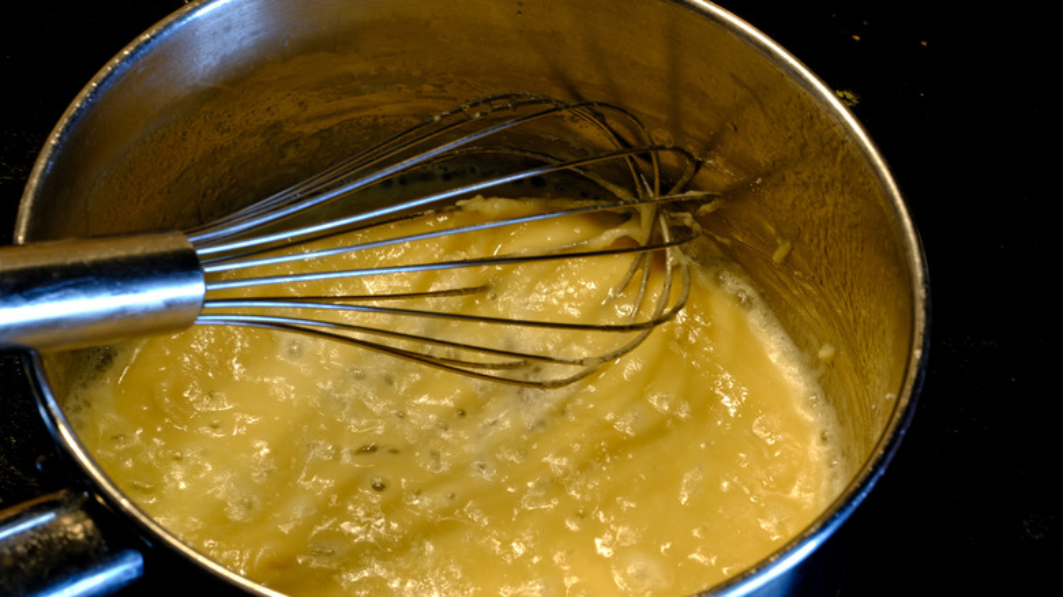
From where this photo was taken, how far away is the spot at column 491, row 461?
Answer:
32.4 cm
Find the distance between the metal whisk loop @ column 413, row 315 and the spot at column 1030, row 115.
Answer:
16.4 cm
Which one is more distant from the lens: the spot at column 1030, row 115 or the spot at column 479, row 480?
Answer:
the spot at column 1030, row 115
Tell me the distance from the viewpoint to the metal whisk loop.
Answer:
33.2 cm
